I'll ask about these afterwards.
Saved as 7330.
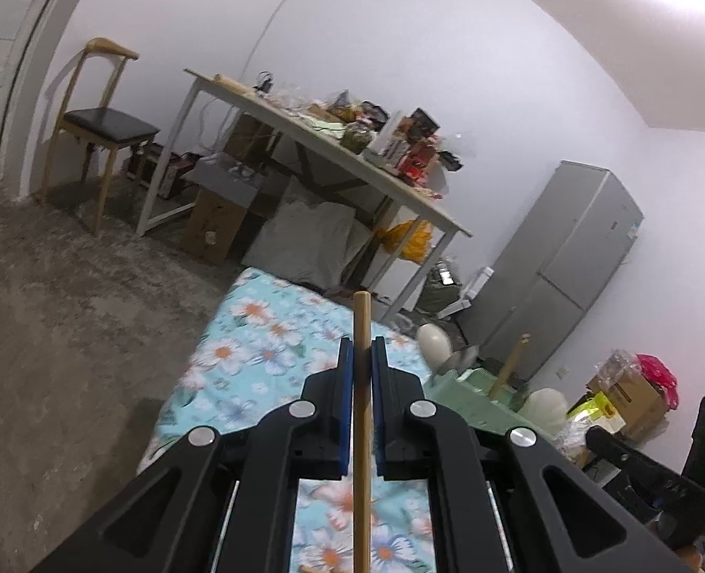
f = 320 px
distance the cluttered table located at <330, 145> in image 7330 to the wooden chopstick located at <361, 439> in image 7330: 101 cm
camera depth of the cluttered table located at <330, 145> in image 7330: 98 cm
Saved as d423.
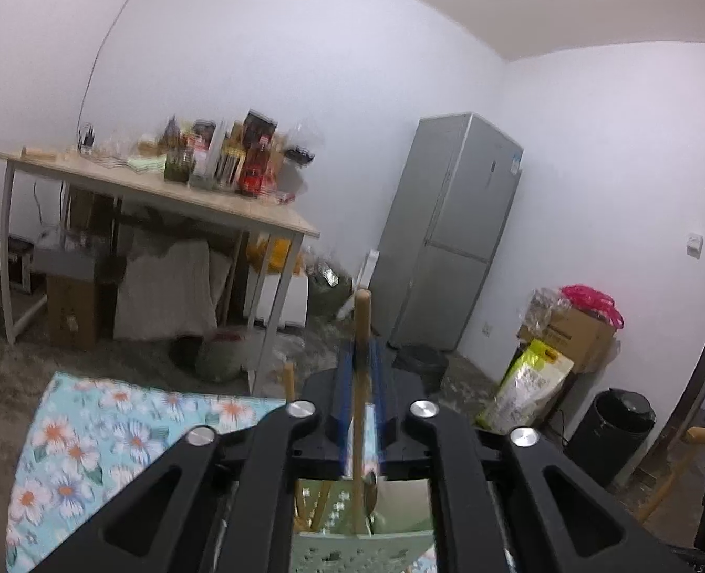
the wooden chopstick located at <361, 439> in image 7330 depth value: 11 cm
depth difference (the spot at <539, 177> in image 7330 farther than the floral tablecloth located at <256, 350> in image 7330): 178 cm
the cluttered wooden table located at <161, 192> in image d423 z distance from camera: 79 cm
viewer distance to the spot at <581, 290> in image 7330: 188 cm
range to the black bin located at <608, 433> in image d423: 95 cm
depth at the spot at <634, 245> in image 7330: 178 cm
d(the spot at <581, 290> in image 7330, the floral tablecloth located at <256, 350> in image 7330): 230 cm
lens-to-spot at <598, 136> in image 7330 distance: 196 cm
